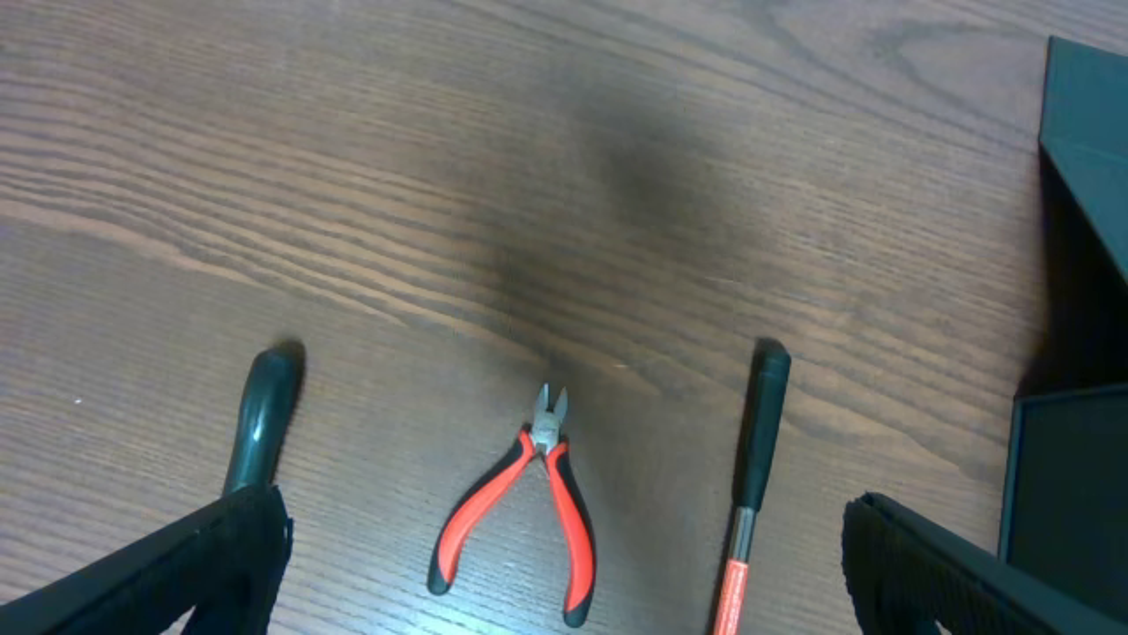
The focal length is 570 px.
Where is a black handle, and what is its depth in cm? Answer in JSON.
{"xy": [272, 387], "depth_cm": 26.7}
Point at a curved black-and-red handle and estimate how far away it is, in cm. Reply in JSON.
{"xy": [487, 491], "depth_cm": 26.9}
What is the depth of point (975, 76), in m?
0.355
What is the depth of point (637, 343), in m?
0.300
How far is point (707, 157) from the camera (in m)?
0.330
